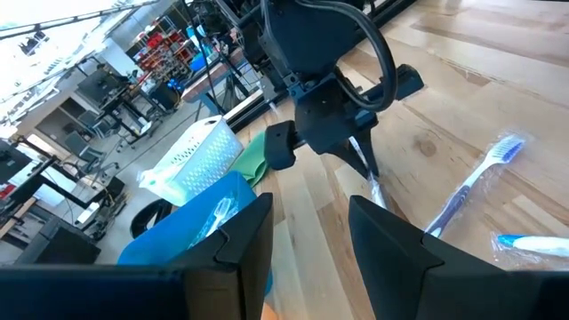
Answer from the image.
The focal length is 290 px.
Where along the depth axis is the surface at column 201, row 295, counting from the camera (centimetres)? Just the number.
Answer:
3.8
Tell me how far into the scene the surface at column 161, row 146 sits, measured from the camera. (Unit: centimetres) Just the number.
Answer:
468.5
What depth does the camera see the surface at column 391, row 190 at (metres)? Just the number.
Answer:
0.321
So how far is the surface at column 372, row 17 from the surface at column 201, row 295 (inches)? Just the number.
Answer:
29.5
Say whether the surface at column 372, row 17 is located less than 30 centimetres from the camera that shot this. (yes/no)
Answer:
No
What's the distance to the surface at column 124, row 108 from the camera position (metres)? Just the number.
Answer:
5.167
